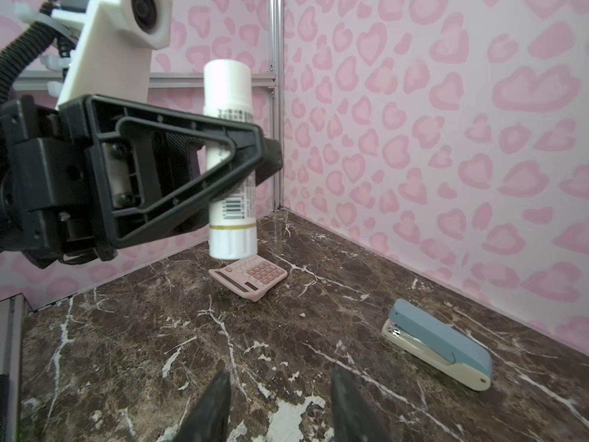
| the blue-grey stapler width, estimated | 2.5 inches. |
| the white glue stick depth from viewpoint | 4.6 inches. |
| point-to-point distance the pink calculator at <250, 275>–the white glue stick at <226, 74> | 18.6 inches. |
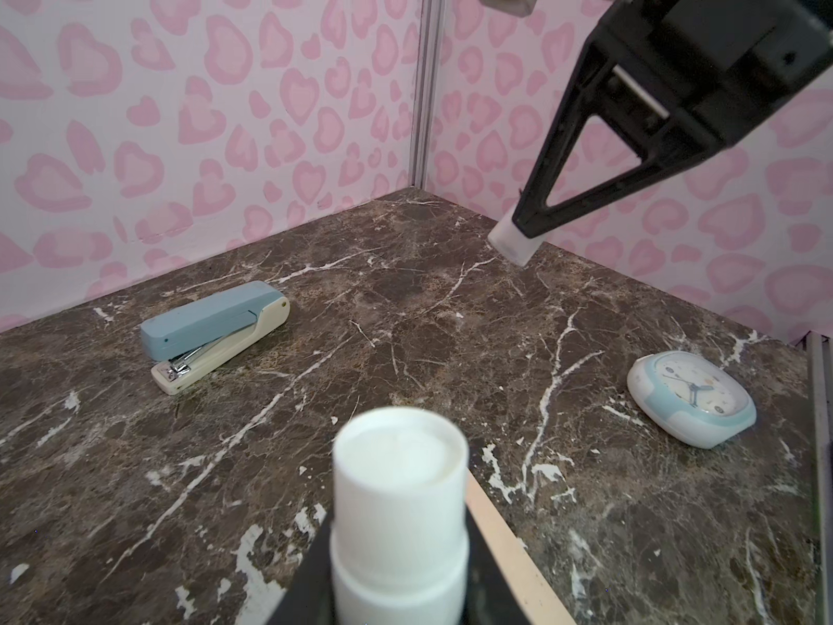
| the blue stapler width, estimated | 2.6 inches. |
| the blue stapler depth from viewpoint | 13.4 inches. |
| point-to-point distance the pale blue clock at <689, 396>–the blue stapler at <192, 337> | 19.1 inches. |
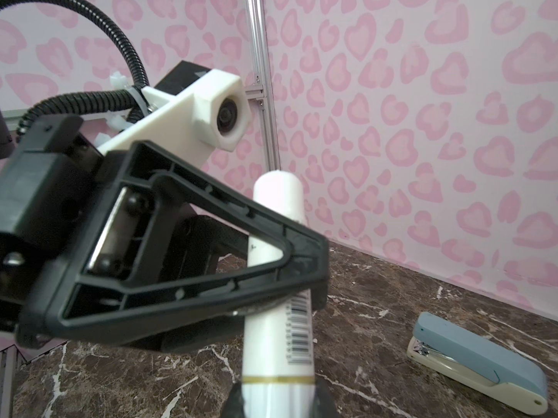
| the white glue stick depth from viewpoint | 3.0 inches. |
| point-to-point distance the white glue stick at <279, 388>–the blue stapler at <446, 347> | 14.9 inches. |
